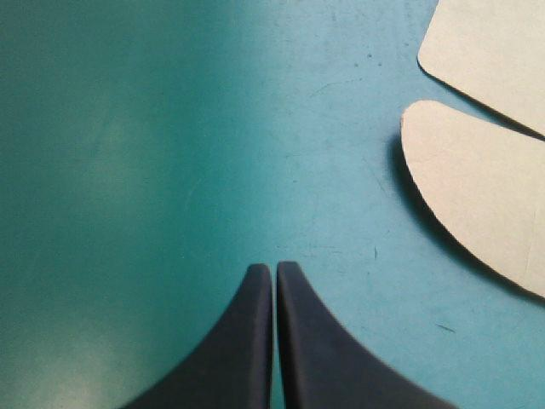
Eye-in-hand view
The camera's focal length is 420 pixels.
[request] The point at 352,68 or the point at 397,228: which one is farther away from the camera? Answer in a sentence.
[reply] The point at 352,68 lies farther out.
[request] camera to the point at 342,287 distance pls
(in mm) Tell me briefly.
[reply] About 231 millimeters.
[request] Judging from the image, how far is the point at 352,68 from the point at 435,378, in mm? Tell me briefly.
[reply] Straight line: 201 millimeters.
